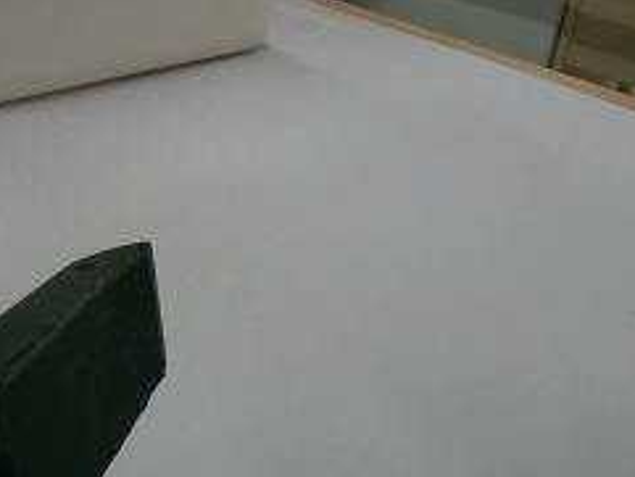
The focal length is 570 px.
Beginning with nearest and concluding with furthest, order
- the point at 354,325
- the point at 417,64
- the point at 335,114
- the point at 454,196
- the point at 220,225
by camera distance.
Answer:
the point at 354,325
the point at 220,225
the point at 454,196
the point at 335,114
the point at 417,64

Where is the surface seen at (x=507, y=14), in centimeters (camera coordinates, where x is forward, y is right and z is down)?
(146.9, 50.8, -59.9)

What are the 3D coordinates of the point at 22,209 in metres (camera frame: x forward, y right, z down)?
(0.264, -0.128, -0.013)

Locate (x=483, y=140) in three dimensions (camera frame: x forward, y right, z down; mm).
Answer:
(340, 102, -60)

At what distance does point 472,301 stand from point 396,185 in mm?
91

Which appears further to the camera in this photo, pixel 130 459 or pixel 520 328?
pixel 520 328

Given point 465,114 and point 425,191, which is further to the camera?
point 465,114

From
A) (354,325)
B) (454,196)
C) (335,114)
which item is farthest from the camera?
(335,114)

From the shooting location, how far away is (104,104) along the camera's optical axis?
1.173ft

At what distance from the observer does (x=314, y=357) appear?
19.5cm

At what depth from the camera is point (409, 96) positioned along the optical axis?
39.2cm

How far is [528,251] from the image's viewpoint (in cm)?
24.8

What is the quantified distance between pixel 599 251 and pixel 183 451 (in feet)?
0.64

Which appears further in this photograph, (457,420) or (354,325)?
(354,325)

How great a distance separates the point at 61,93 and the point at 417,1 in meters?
1.50

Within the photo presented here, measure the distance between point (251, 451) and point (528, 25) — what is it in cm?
152.4

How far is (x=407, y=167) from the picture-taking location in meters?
0.31

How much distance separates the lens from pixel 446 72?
1.436 ft

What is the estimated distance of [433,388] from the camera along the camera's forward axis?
0.18 meters

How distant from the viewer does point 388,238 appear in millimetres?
253

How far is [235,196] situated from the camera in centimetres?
27.7

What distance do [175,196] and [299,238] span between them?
6.6 centimetres
